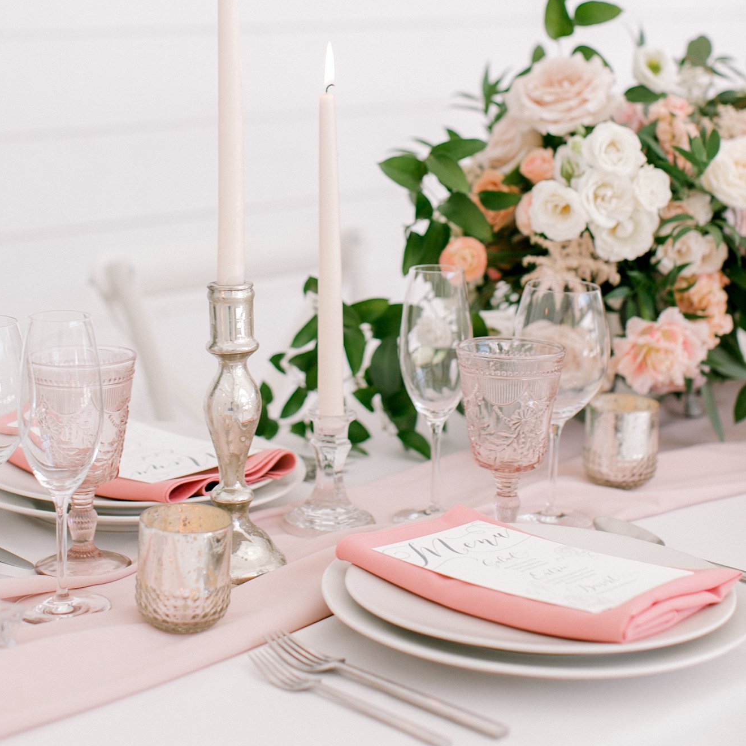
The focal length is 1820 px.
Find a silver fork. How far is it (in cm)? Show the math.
Position in the image: (381, 684)
Edge pixels: (265, 639), (505, 734)
Size in pixels = √((505 − 265)² + (734 − 639)²) = 258 px
Real size ≈ 16.2 cm
Distance = focal length × real size / size in pixels = 1820 × 16.2 / 258 = 114.3 cm
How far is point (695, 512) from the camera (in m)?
1.540
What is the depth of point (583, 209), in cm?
167.6
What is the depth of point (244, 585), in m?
1.293
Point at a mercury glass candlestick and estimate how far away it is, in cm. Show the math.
Position in the image: (236, 424)
Edge pixels: (225, 286), (245, 580)
Size in pixels = √((245 − 225)² + (580 − 286)²) = 295 px
Real size ≈ 21.3 cm
Distance = focal length × real size / size in pixels = 1820 × 21.3 / 295 = 131.4 cm
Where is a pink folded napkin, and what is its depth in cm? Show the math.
Position in the image: (186, 482)
Edge pixels: (14, 464), (295, 466)
Size in pixels = √((295 − 14)² + (466 − 464)²) = 281 px
Real size ≈ 22.6 cm
Distance = focal length × real size / size in pixels = 1820 × 22.6 / 281 = 146.4 cm
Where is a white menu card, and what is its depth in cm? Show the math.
Position in the image: (532, 565)
Edge pixels: (376, 547), (690, 572)
Size in pixels = √((690 − 376)² + (572 − 547)²) = 315 px
Real size ≈ 21.3 cm
Distance = focal length × real size / size in pixels = 1820 × 21.3 / 315 = 123.1 cm
